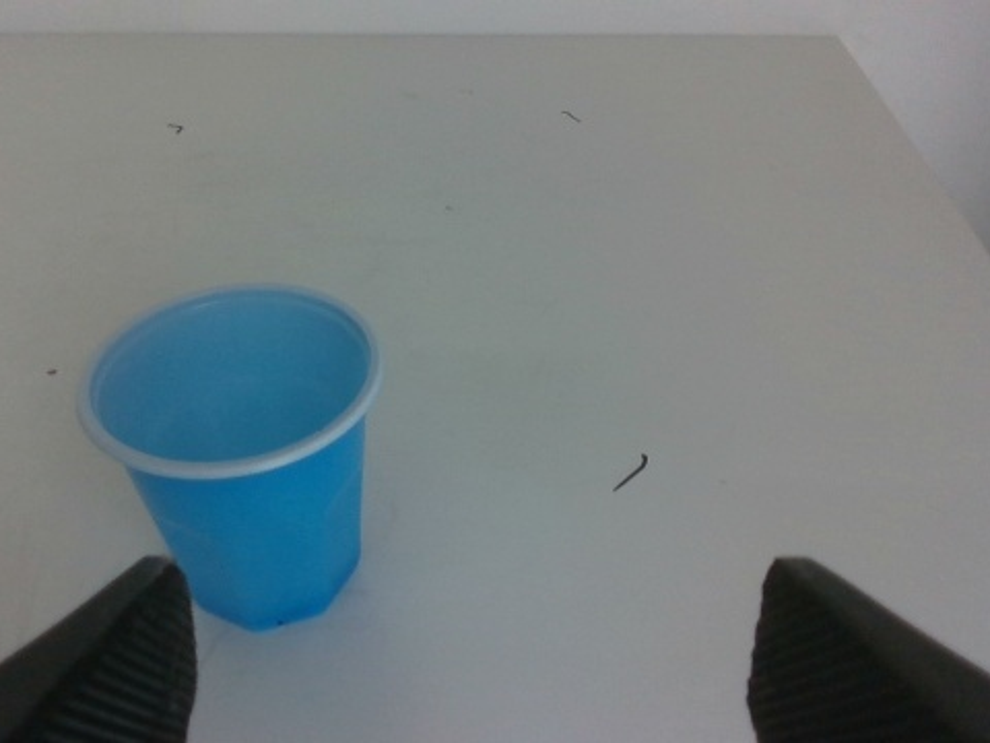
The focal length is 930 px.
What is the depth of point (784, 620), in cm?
10.9
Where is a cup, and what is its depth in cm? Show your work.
Position in the image: (229, 389)
Opposite edges: (175, 300), (352, 572)
Span in the image = √((352 - 175)² + (572 - 300)²) = 325 px
Physical span ≈ 9.1 cm
Distance = focal length × physical span / span in the image = 930 × 9.1 / 325 = 26.0 cm
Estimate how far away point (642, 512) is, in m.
0.296
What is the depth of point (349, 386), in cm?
24.2
